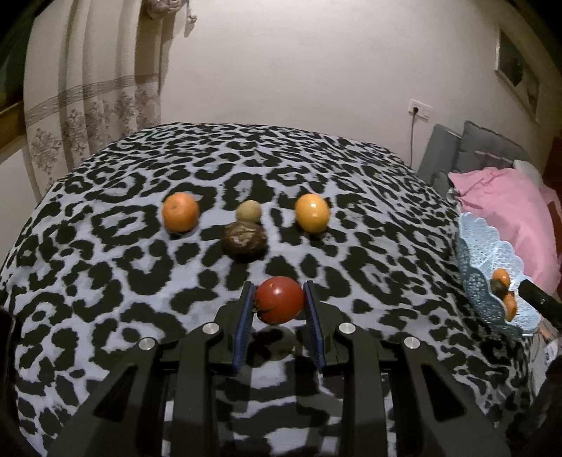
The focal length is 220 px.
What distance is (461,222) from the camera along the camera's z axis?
227 mm

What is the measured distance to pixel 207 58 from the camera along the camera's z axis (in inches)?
32.50

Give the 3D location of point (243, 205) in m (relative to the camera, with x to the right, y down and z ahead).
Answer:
(-0.036, -0.028, 0.222)

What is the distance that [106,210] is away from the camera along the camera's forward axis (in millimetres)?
203

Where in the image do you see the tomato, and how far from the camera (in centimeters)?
(279, 299), 10.9 centimeters

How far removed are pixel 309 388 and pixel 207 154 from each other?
347 mm

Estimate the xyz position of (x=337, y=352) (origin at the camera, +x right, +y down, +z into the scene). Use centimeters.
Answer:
(2.2, 4.5, 6.9)

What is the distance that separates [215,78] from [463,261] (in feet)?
4.08

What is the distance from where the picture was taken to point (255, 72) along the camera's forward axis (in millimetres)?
901

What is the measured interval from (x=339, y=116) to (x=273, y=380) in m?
1.25

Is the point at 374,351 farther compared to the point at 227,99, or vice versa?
the point at 227,99

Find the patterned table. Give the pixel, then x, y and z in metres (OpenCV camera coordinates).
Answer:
(105, 316), at (-0.140, 0.068, 0.124)

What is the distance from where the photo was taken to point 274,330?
149 millimetres

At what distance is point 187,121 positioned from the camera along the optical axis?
1.04m

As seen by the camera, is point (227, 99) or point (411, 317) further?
point (227, 99)

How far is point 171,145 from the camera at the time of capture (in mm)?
363

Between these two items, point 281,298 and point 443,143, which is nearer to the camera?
point 281,298

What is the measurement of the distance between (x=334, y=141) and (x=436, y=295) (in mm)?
421

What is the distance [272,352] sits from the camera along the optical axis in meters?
0.14
